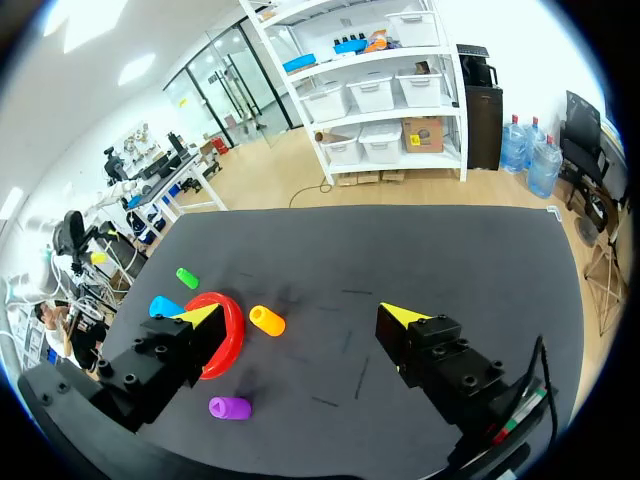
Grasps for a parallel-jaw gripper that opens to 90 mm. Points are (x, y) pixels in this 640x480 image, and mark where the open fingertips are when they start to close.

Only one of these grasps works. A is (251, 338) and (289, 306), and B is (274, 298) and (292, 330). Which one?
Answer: A

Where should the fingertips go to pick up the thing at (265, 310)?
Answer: [[260, 336], [279, 308]]

